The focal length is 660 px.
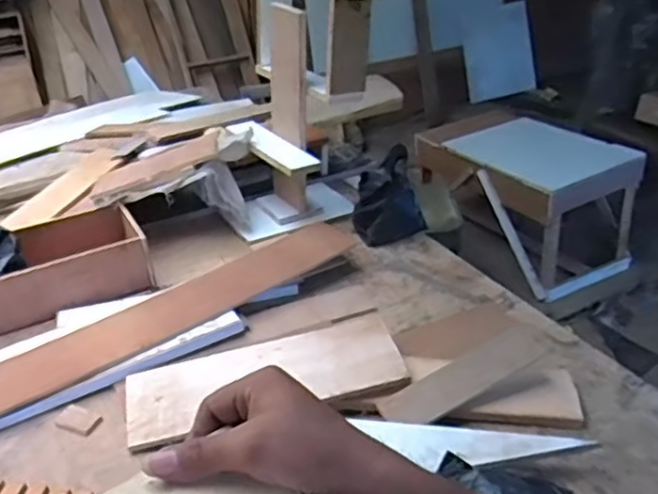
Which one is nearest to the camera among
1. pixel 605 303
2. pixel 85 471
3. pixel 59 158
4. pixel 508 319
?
pixel 85 471

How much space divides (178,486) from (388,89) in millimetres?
2053

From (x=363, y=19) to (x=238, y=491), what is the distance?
1.18m

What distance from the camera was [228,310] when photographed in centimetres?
123.0

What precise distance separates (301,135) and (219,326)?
0.51 metres

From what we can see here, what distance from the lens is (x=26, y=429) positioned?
1.03 m

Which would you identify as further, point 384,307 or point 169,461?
point 384,307

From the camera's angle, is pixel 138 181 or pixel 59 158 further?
pixel 59 158

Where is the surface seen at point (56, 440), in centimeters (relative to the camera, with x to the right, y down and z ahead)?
(-43.4, 30.8, 100.9)

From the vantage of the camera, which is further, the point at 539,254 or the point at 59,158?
the point at 539,254

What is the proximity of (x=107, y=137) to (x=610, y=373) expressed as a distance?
1459 mm

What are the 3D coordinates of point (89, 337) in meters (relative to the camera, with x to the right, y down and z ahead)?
(-0.438, 0.165, 1.176)

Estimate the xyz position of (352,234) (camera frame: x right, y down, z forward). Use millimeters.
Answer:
(50, -25, 1534)

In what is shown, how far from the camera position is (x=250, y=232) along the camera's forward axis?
60.15 inches

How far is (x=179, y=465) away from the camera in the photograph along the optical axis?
1.214 feet

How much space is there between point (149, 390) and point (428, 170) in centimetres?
191.7

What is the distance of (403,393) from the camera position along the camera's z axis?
3.422 feet

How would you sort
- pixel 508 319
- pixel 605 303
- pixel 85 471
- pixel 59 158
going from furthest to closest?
pixel 605 303 > pixel 59 158 > pixel 508 319 > pixel 85 471

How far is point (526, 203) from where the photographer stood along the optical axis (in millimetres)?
2434

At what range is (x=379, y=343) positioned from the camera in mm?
1112

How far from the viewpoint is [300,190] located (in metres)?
1.56

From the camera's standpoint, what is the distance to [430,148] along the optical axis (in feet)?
8.90

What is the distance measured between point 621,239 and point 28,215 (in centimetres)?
208.8
